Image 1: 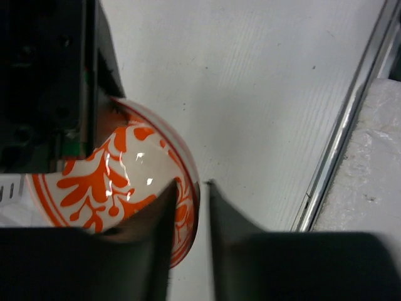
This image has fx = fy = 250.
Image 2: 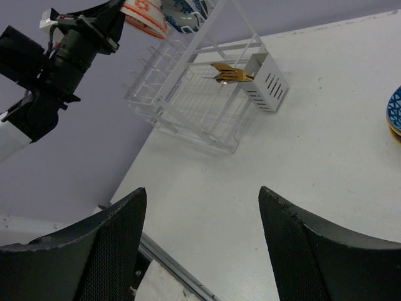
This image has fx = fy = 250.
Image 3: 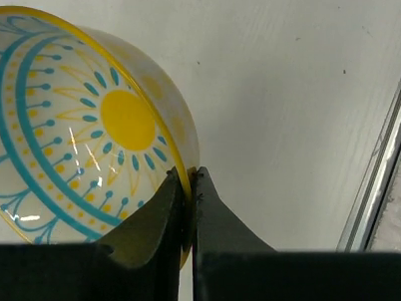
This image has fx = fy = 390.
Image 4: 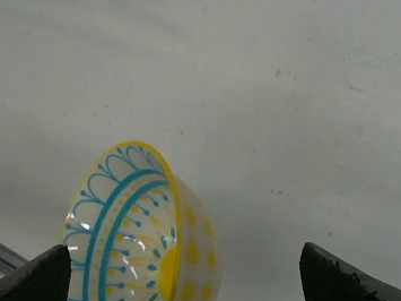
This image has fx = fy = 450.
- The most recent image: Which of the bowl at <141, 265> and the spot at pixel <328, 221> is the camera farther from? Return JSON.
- {"answer": "spot at pixel <328, 221>"}
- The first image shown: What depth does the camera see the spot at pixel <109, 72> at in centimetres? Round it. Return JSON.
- {"answer_cm": 11}
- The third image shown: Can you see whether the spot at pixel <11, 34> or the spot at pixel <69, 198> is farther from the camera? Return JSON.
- {"answer": "spot at pixel <69, 198>"}
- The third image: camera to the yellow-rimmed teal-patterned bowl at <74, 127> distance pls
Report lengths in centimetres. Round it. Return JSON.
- {"answer_cm": 19}
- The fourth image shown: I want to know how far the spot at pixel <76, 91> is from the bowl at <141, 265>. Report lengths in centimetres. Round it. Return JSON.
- {"answer_cm": 26}
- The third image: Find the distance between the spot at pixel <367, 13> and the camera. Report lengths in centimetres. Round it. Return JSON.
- {"answer_cm": 30}
